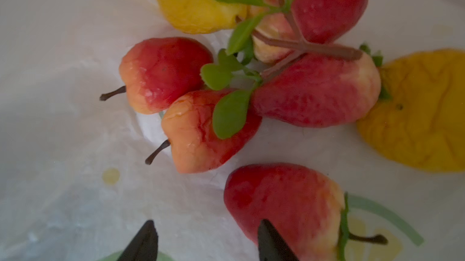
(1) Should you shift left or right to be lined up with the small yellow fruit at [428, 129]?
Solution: The side of the gripper that the small yellow fruit at [428, 129] is on is the right.
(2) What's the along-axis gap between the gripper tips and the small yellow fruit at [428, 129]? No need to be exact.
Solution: The axial distance from the jaws to the small yellow fruit at [428, 129] is 2 cm.
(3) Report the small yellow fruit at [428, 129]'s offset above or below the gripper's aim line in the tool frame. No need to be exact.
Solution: For the arm to point straight at the small yellow fruit at [428, 129], its up/down shift in the gripper's own frame is 4 cm up.
